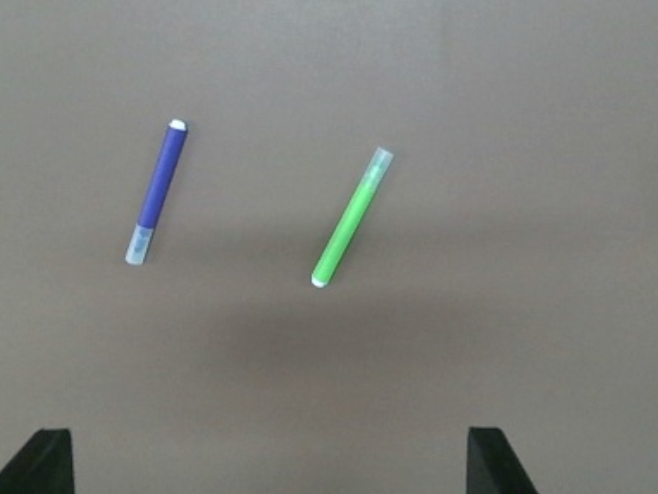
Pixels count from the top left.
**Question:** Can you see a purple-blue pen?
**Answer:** yes

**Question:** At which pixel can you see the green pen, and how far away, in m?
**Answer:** (352,219), 0.567 meters

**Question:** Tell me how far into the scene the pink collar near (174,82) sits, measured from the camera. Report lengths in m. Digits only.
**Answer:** not visible

